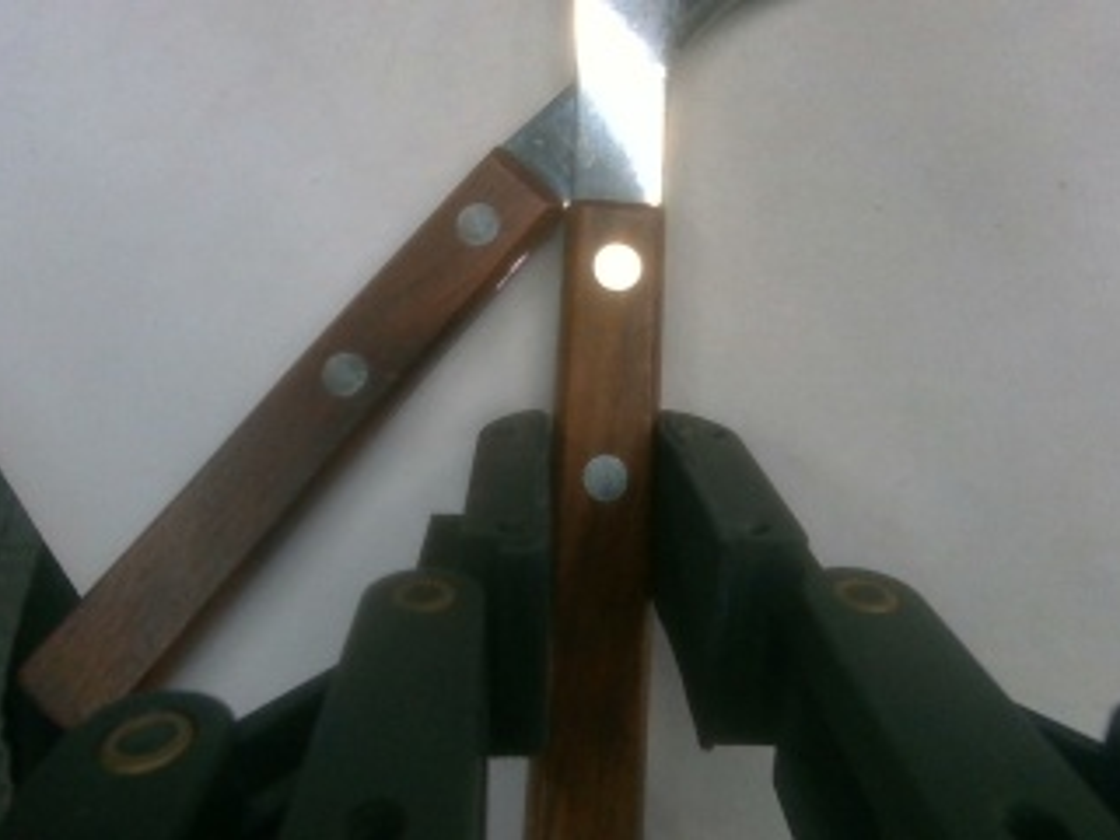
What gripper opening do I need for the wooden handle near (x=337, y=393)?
About 13 millimetres.
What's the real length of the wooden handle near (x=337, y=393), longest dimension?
Roughly 94 millimetres.
